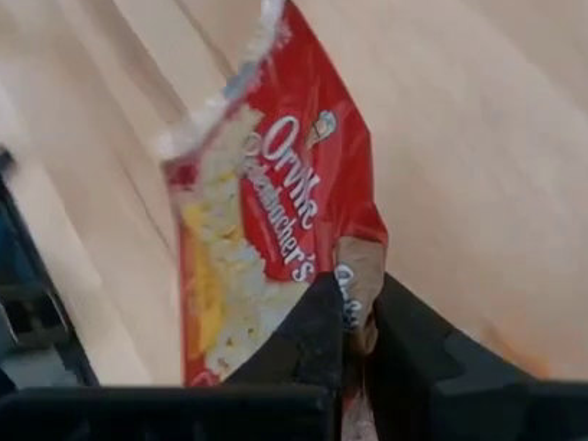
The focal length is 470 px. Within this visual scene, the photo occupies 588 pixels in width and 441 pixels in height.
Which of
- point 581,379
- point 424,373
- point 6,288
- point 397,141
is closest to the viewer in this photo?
point 424,373

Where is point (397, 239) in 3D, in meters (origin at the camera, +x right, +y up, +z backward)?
(0.061, -0.011, -0.277)

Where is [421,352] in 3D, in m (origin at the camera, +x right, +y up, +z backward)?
(0.018, -0.019, -0.067)

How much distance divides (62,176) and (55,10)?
0.151 metres

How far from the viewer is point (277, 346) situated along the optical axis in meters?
0.069

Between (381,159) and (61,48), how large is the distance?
301mm

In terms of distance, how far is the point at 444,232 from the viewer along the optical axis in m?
0.267

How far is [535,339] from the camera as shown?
0.805ft

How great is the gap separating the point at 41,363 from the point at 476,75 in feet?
1.217

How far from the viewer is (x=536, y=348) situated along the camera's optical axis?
0.245 m

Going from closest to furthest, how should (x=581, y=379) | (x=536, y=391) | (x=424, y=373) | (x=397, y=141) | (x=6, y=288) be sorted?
1. (x=536, y=391)
2. (x=424, y=373)
3. (x=581, y=379)
4. (x=397, y=141)
5. (x=6, y=288)

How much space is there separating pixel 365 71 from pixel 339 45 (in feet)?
0.086

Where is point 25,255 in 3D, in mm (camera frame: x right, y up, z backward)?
(-228, -30, -396)

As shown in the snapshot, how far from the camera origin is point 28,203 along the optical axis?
40.0cm

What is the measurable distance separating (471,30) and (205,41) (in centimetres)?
18.5

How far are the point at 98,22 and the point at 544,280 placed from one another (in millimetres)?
381

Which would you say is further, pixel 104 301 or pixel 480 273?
pixel 104 301

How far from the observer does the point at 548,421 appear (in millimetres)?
36

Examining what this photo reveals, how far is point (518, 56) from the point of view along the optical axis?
0.846 ft

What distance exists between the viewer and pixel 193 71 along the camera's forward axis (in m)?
0.343

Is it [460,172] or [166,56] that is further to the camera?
[166,56]

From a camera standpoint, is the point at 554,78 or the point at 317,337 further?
the point at 554,78

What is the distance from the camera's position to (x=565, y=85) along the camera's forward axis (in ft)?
0.813
